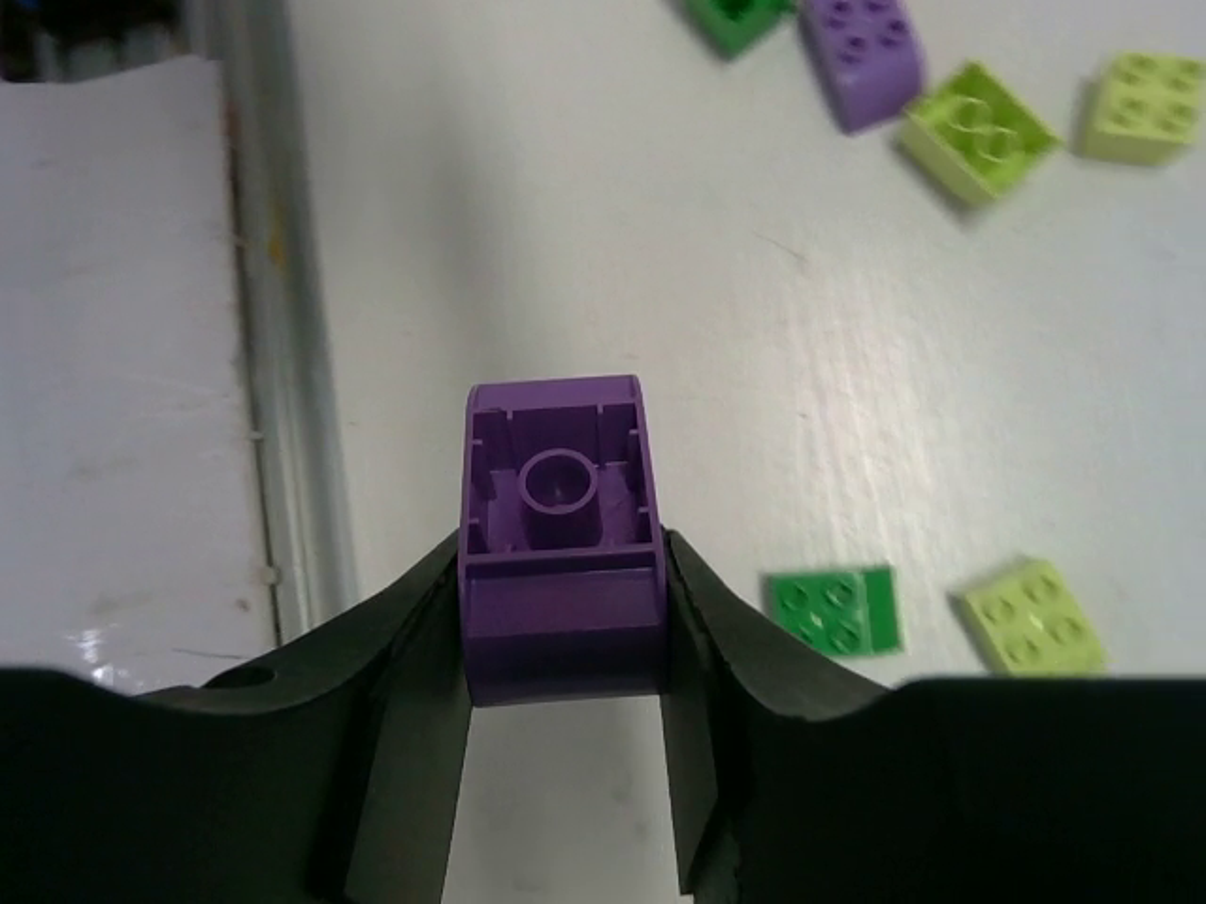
> If pixel size alone were used to judge real size, would that method underestimate or overestimate the green brick @ x=969, y=132 relative to the purple lego @ x=562, y=556?
Underestimate
> Pulled directly away from the camera, would the purple lego @ x=562, y=556 lead the way ahead of the green brick @ x=969, y=132?
No
> Should I advise someone starting from the purple lego @ x=562, y=556 to search to the right in the image for the green brick @ x=969, y=132?
Yes
> To move the green brick @ x=969, y=132 toward the middle of the image, do I slide it right or left?
Left
